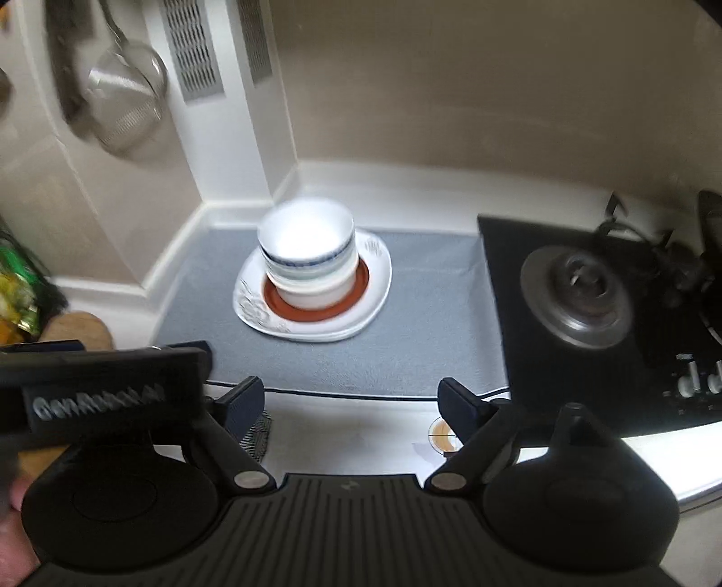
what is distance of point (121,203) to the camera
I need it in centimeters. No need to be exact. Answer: 39
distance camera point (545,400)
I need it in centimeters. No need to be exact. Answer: 35
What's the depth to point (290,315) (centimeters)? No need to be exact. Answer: 43
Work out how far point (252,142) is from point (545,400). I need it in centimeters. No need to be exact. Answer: 56
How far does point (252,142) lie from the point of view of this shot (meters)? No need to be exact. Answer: 0.48
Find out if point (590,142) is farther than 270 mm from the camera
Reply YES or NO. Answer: YES.
